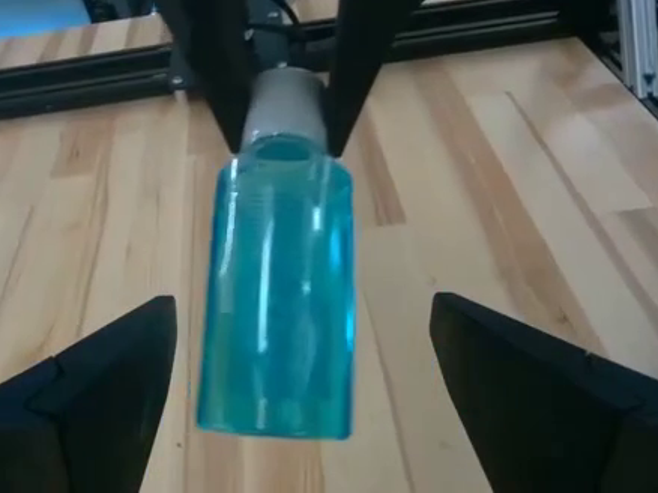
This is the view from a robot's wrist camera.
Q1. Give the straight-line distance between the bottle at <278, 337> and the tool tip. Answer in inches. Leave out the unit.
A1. 0.4

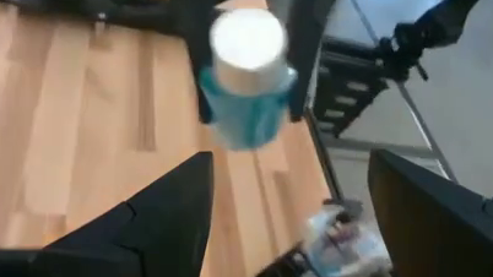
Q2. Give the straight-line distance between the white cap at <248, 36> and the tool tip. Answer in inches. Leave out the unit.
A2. 1.6

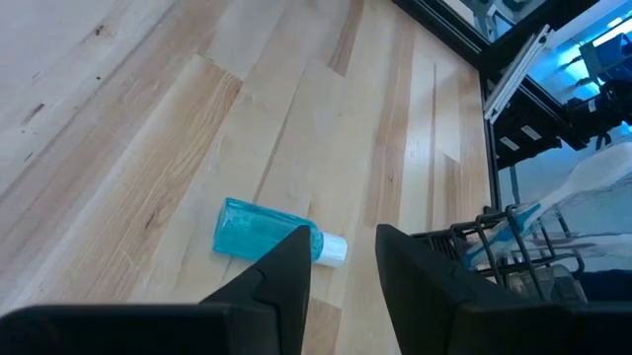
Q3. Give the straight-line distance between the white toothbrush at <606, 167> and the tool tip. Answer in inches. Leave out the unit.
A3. 5.3

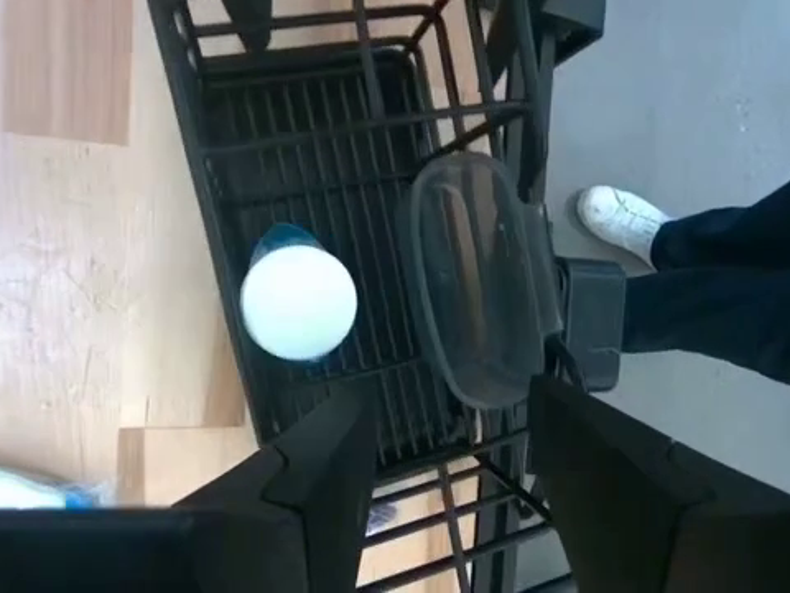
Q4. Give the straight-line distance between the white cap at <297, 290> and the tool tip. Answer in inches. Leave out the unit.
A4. 1.5

